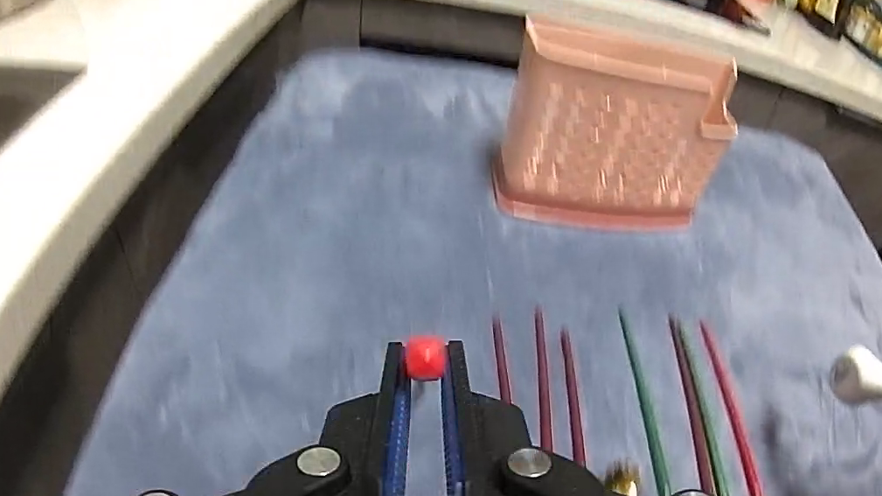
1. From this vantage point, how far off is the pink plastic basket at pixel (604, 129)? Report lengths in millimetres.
374 mm
